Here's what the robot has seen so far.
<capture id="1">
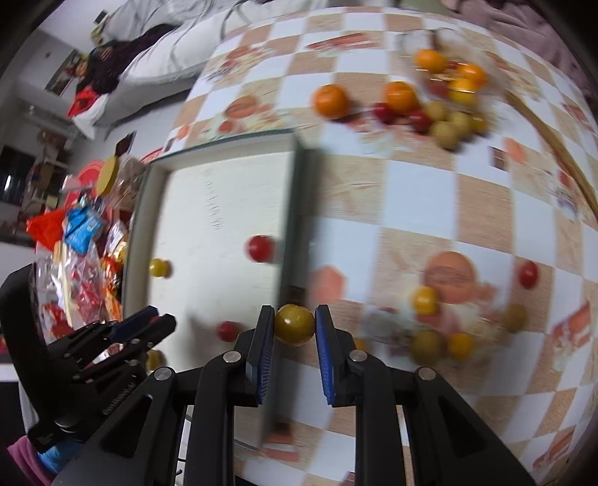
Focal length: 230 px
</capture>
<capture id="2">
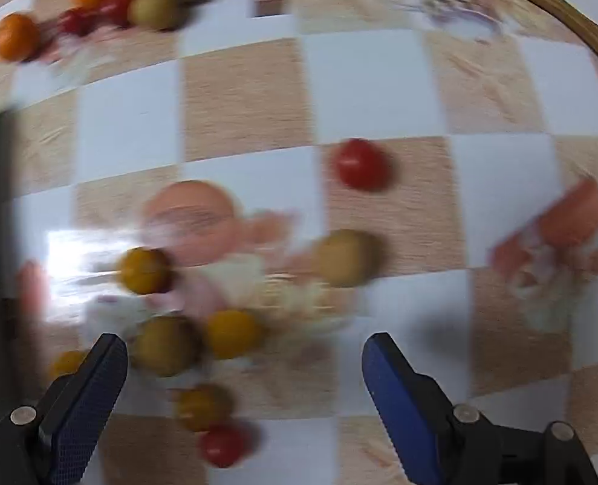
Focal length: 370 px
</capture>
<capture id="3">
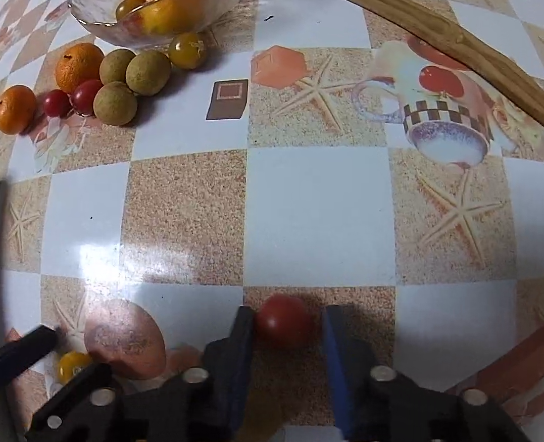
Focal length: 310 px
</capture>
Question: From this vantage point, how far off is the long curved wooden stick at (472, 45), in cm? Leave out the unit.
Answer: 13.1

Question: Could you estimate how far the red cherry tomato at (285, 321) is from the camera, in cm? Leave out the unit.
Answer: 10.9

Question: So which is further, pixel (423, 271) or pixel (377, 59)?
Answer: pixel (377, 59)

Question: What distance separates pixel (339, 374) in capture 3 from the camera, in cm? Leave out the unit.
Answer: 8.1

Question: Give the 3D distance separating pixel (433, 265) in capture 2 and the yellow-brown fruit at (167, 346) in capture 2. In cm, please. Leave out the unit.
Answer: 12.3

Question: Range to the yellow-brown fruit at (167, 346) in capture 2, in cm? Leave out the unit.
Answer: 14.7

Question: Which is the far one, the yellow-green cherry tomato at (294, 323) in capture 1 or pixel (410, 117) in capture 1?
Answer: pixel (410, 117) in capture 1

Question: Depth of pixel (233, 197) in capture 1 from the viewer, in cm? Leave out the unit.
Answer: 22.3

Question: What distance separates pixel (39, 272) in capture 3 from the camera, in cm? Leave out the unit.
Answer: 15.1

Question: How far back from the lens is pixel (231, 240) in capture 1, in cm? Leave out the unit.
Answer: 21.6

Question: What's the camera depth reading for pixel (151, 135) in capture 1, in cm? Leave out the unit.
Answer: 125.8

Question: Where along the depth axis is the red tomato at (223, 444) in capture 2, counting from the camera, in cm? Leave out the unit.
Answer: 14.6

